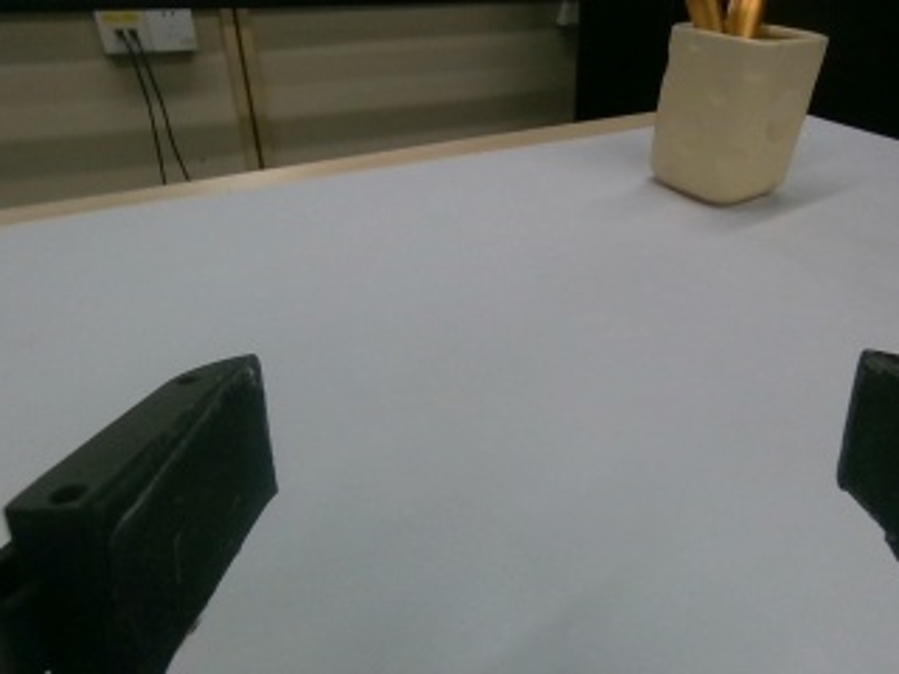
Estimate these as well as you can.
> How far should the jaws open to grab the cream square cup in millimeters?
98
